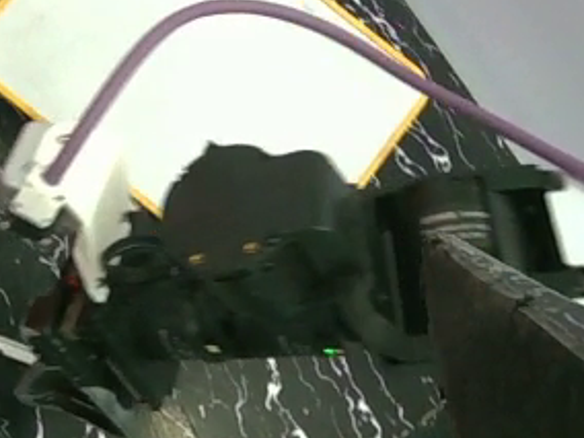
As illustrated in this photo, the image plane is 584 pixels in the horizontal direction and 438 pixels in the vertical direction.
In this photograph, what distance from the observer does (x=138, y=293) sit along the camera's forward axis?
37.3 cm

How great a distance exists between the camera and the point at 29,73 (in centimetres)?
56.2

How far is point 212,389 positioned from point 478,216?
0.294 metres

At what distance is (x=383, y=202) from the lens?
0.368 meters

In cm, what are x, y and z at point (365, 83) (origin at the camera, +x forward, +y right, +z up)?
(61.5, 5.4, 10.4)

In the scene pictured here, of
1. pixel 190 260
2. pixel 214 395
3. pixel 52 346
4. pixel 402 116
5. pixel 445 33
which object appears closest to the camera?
pixel 190 260

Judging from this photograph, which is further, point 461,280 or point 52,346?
point 52,346

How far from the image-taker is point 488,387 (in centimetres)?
11.7

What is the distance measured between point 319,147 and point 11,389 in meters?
0.277

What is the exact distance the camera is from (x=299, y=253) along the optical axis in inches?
12.00

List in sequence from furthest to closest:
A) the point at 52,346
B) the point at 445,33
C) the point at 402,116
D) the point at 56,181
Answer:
the point at 445,33, the point at 402,116, the point at 52,346, the point at 56,181

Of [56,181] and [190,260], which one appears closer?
[190,260]

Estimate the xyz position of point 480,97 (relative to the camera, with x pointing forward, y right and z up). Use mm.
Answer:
(941, 213, 141)

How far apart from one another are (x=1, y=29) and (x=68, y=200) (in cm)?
28.4

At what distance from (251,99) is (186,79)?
5.2cm

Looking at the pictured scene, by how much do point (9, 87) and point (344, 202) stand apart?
1.126ft

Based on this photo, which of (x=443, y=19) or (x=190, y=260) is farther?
(x=443, y=19)

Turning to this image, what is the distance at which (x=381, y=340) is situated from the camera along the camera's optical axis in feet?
1.120

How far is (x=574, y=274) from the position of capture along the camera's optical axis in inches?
13.05

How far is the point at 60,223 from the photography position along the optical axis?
34.5 centimetres

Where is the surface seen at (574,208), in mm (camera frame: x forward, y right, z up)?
(345, 114, 5)

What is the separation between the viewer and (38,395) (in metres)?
0.445

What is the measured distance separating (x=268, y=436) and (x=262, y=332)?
251 millimetres
